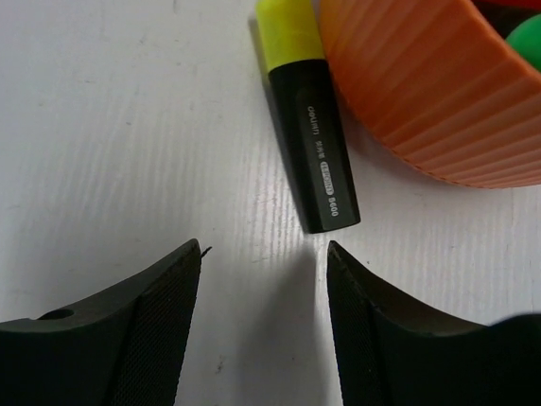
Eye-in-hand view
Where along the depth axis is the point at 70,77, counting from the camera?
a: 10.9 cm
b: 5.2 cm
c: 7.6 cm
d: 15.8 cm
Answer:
d
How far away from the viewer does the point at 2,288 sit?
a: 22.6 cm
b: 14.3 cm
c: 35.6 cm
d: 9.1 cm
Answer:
b
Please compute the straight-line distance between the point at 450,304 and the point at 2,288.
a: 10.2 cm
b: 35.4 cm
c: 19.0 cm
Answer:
c
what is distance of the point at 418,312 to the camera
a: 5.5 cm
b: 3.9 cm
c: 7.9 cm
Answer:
c
